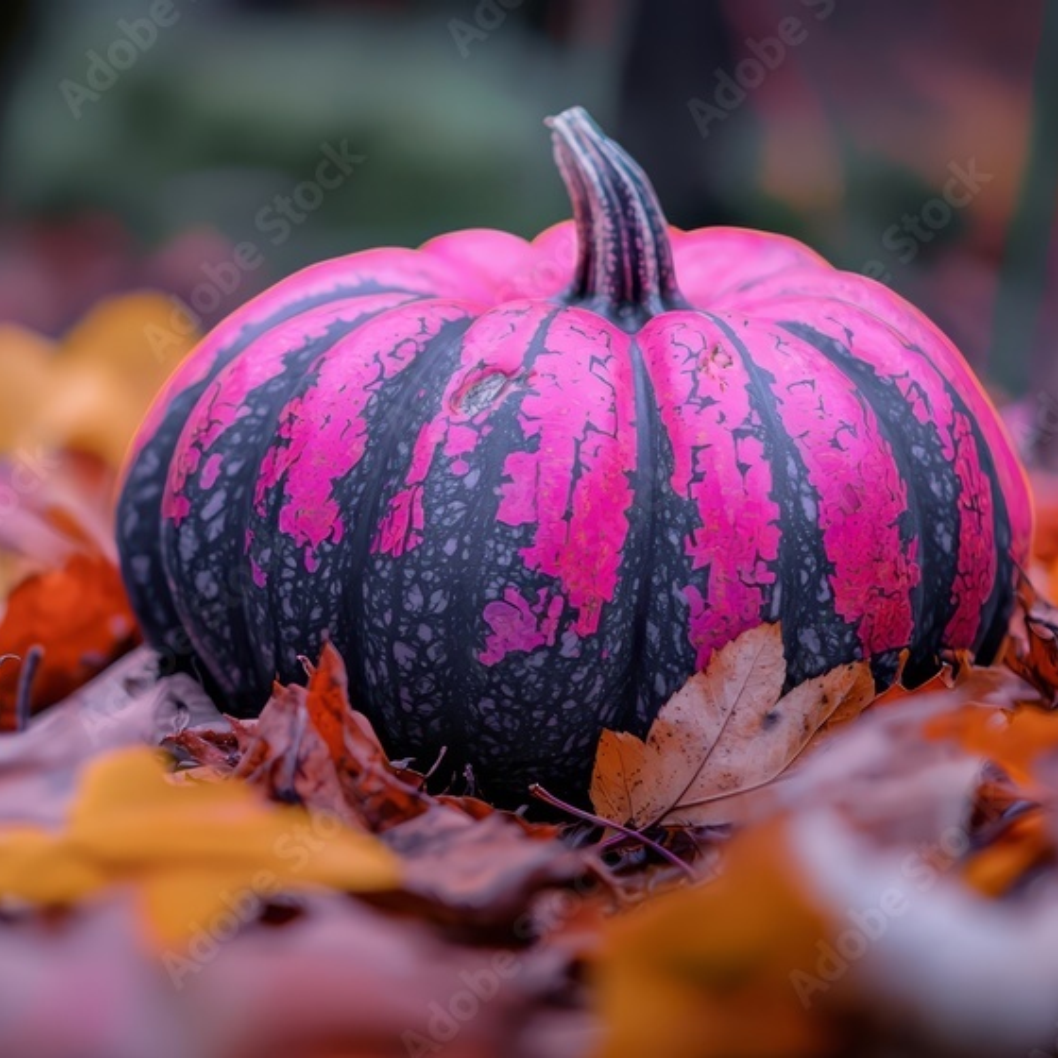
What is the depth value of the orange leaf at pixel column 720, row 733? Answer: 47.3 centimetres
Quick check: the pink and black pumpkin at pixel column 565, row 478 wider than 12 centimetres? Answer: yes
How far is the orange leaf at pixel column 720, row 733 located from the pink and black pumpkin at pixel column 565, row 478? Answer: 6.8 centimetres
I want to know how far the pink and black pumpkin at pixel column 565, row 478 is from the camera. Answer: 47.8 centimetres
